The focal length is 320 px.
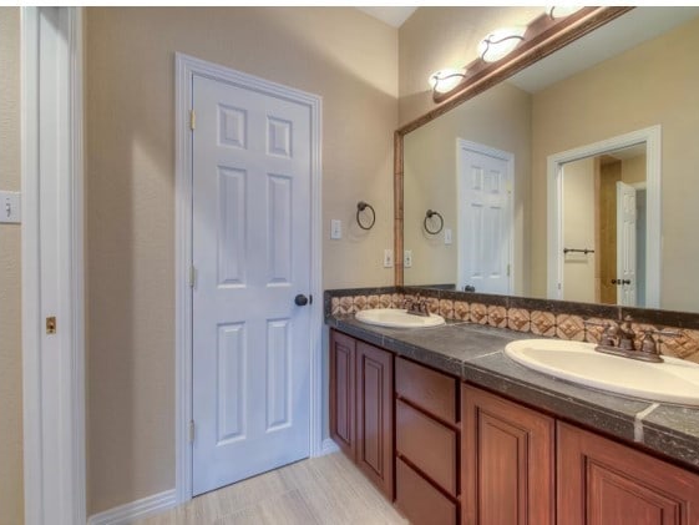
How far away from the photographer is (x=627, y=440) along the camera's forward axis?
683 millimetres

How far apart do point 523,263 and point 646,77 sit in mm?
751

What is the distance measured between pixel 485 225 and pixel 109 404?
189 cm

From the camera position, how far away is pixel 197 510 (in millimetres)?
1412

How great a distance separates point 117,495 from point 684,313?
2159 millimetres

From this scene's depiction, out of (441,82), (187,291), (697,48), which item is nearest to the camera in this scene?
(697,48)

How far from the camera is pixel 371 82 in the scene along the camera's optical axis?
199cm

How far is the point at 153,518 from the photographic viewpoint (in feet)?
4.47

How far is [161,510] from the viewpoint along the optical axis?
1.39 m

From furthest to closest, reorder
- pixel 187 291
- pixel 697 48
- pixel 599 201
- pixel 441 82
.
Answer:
pixel 441 82, pixel 187 291, pixel 599 201, pixel 697 48

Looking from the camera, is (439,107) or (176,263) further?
(439,107)

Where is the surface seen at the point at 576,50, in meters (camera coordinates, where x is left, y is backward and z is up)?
(-0.86, -1.24, 0.81)

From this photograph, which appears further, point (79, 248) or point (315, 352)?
point (315, 352)

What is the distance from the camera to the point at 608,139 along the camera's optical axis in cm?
118

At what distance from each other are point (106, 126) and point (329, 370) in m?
1.56

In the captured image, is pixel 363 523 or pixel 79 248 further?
pixel 363 523

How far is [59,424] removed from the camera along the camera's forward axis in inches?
41.3

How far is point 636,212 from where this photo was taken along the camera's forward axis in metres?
1.11

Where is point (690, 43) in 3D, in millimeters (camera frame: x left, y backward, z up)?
(-1027, -987, 661)

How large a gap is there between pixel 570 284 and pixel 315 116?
1.48 meters

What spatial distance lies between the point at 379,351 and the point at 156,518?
1.20 m

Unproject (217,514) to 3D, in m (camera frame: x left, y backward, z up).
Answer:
(0.58, -1.39, -1.10)

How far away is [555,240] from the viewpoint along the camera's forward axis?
1.38 meters
